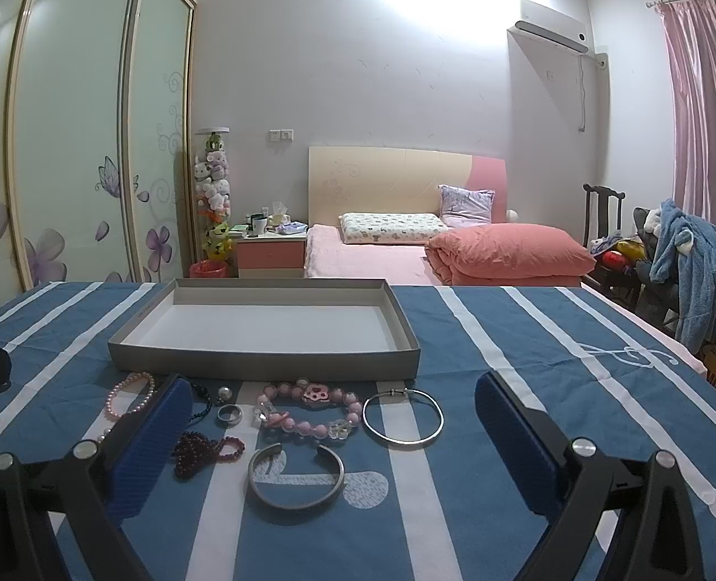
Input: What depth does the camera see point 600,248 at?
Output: 76.4 in
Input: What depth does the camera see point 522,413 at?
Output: 3.3 in
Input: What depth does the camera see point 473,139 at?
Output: 90.1 in
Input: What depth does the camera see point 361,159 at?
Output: 87.0 in
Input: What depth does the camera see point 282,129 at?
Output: 84.0 in
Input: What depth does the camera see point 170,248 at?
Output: 76.2 in
